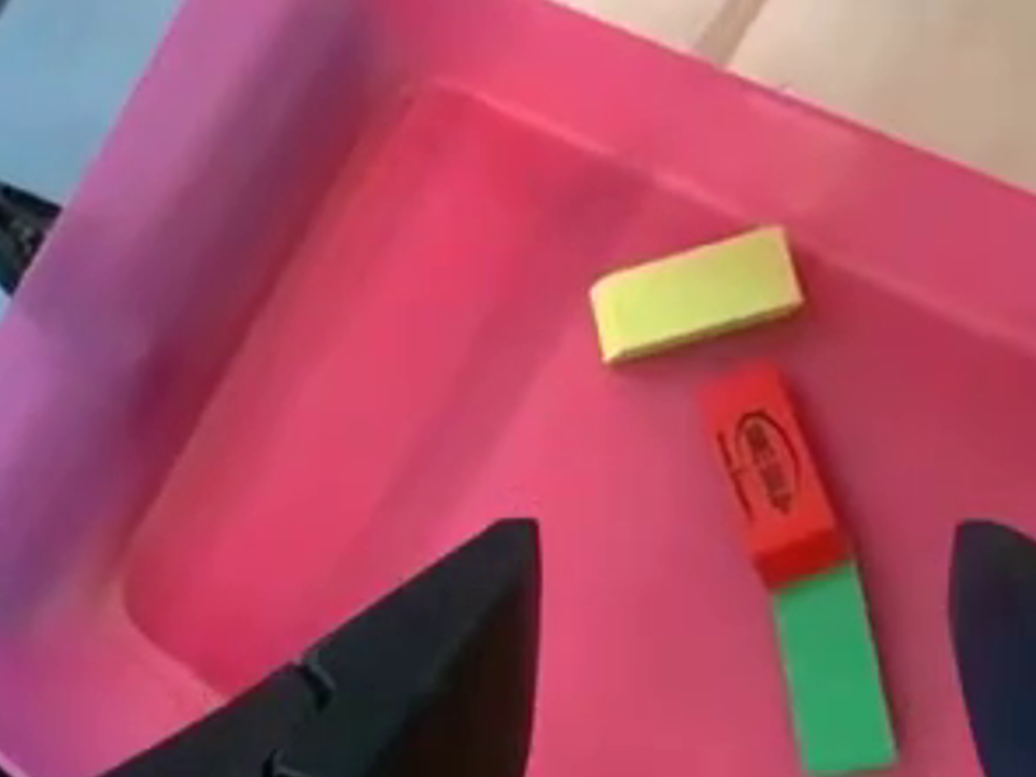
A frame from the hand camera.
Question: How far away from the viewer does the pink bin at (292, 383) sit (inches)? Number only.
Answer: 11.8

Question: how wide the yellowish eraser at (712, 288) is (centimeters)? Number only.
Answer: 2.1

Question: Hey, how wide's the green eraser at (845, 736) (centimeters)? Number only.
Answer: 1.9

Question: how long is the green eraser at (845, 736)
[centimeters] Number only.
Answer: 4.1

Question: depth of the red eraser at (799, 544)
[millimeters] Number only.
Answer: 241

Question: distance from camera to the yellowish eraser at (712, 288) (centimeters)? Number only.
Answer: 26.6

